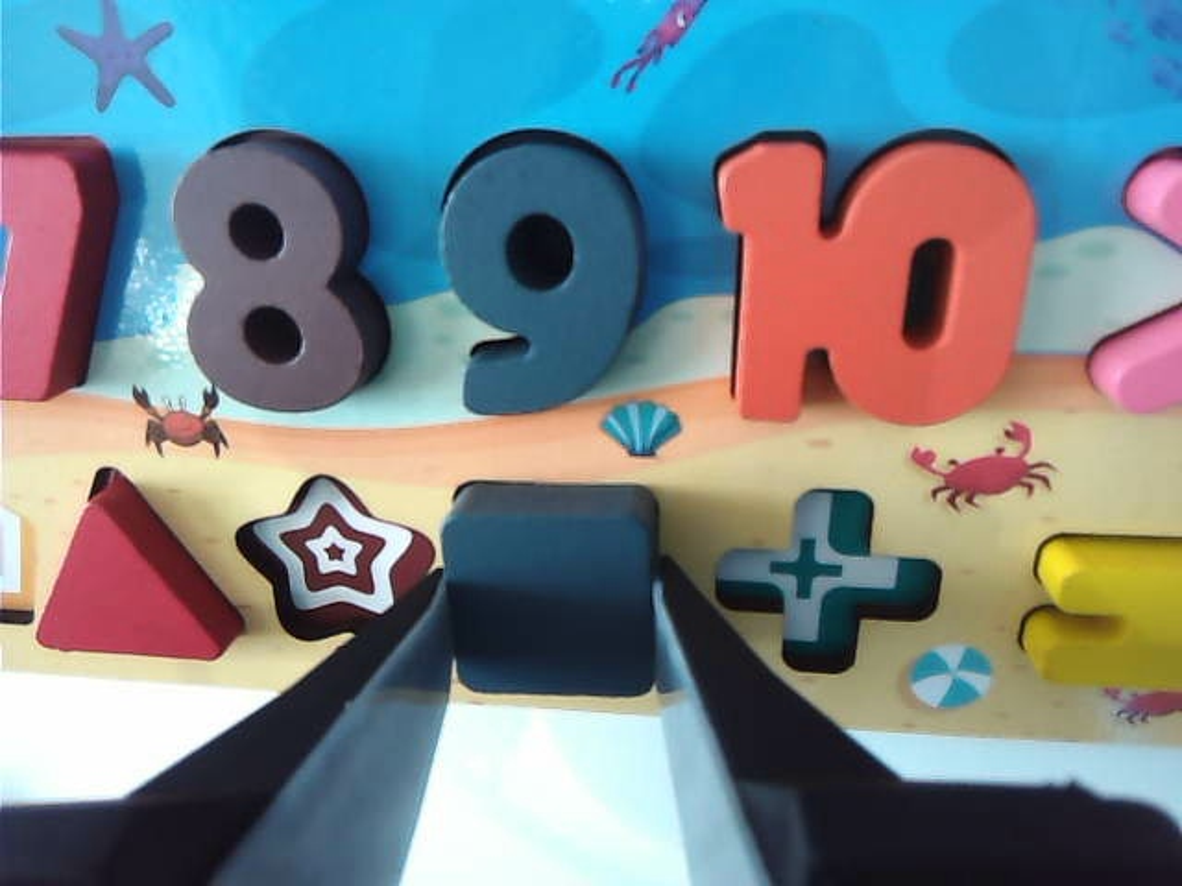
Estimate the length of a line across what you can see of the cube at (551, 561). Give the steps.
Actual size ≈ 3.2 cm
Opposite edges: (551, 482), (551, 694)
Size in the image = 694 - 482 = 212 px
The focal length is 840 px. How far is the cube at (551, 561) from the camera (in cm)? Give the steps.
Distance = focal length × actual size / size in the image = 840 × 3.2 / 212 = 12.7 cm
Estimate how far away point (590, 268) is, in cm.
11.2
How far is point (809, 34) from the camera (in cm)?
10.5
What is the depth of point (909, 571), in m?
0.139
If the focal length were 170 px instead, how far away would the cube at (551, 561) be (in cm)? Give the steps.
Distance = focal length × actual size / size in the image = 170 × 3.2 / 212 = 2.6 cm
